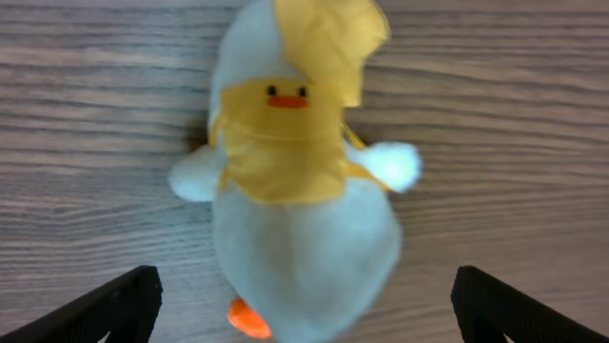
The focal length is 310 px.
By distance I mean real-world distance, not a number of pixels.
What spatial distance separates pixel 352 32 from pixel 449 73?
78 mm

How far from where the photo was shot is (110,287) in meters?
0.076

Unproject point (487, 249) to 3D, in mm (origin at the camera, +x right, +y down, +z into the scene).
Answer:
(126, 53, 207)

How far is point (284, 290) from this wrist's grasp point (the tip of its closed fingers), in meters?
0.006

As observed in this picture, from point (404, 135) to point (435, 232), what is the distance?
72mm

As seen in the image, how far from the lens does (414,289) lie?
0.211 m

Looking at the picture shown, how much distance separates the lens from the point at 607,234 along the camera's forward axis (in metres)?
0.222

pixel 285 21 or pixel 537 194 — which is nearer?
pixel 285 21

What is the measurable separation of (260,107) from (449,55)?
0.106 meters

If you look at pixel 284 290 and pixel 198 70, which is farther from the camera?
pixel 198 70

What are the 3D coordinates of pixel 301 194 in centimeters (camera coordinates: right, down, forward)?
(0.0, 0.8, 9.7)

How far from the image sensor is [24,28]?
0.388 ft

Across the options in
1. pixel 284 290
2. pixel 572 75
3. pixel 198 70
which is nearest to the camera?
pixel 284 290

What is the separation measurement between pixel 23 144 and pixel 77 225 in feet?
0.144

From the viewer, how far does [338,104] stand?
108 millimetres

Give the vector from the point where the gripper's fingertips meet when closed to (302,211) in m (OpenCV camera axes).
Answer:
(0.000, -0.022, 0.002)

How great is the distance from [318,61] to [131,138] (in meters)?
0.094

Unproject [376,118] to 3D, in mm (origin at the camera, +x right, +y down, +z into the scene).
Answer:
(38, -26, 157)

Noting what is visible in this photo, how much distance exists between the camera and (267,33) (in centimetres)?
10.1

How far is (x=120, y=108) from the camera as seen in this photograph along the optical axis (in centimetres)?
13.5

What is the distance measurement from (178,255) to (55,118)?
0.087 meters

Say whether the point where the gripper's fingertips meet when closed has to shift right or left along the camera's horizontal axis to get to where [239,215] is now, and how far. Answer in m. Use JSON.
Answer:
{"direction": "left", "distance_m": 0.021}

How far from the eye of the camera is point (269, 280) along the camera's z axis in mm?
98

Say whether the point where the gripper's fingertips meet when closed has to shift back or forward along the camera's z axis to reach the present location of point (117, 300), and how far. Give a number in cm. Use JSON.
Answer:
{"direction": "back", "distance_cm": 2.0}

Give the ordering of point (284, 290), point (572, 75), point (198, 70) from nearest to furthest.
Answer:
point (284, 290) < point (198, 70) < point (572, 75)

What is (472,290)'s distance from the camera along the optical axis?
8.5cm

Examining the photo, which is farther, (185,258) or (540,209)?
(540,209)
